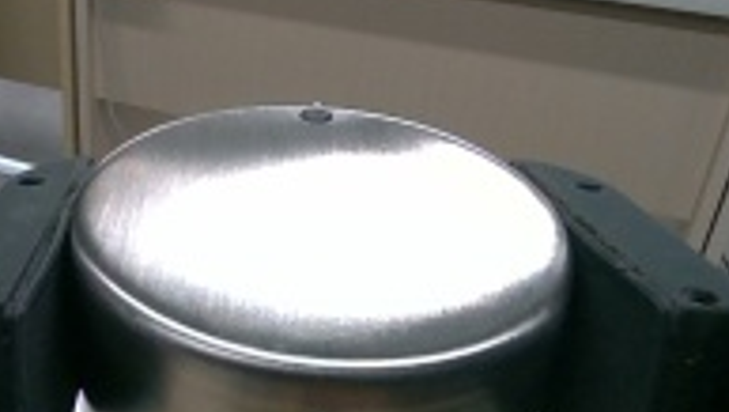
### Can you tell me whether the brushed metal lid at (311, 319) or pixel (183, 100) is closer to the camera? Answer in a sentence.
Of the two, the brushed metal lid at (311, 319) and pixel (183, 100), the one nearest the camera is the brushed metal lid at (311, 319).

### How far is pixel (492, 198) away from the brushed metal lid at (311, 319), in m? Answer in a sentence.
Measured point to point, pixel (492, 198) and the brushed metal lid at (311, 319) are 0.03 metres apart.

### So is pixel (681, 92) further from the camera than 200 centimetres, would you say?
no

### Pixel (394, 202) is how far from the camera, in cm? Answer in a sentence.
The estimated depth of pixel (394, 202) from the camera is 8 centimetres.

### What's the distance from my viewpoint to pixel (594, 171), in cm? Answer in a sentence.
In this image, the depth of pixel (594, 171) is roughly 146 centimetres.

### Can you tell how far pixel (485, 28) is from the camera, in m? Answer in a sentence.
Along the camera's viewing axis, pixel (485, 28) is 1.38 metres out.

